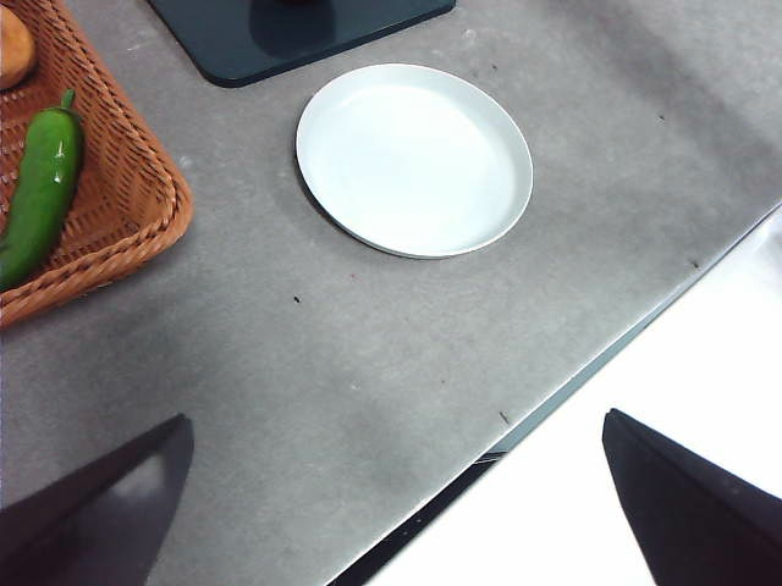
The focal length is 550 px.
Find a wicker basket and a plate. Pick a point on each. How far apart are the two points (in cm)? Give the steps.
Wicker basket: at (131, 210), depth ≈ 36.0 cm
Plate: at (413, 159), depth ≈ 44.2 cm
Offset in the image plane ≈ 19.2 cm
Depth offset = 44.2 - 36.0 = 8.2 cm
Total distance = sqrt(offset in the image plane^2 + depth offset^2) = sqrt(19.2^2 + 8.2^2) = 20.9 cm
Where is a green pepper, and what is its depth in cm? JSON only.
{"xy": [50, 165], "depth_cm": 34.1}
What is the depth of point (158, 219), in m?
0.333
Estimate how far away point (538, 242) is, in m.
0.433
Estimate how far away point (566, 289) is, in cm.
41.7
